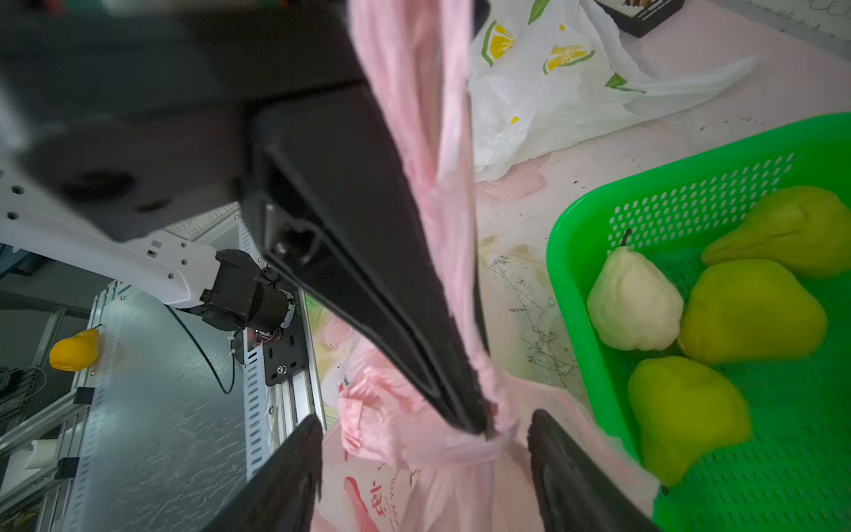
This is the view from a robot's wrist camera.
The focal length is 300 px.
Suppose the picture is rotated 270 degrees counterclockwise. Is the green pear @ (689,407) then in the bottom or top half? bottom
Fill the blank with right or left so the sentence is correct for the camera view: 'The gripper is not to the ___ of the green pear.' right
